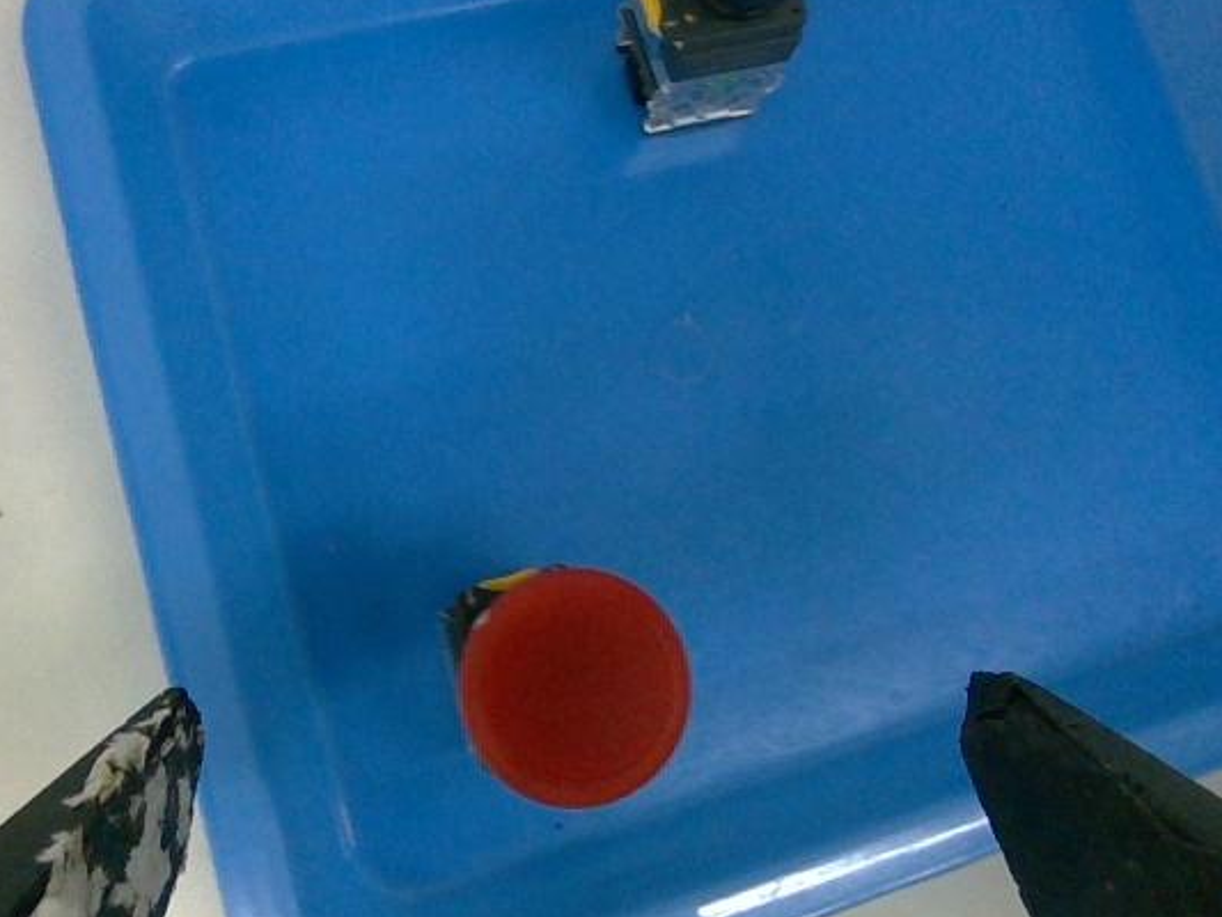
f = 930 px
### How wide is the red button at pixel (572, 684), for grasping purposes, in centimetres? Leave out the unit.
3.8

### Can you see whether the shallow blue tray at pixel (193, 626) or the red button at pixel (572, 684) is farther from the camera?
shallow blue tray

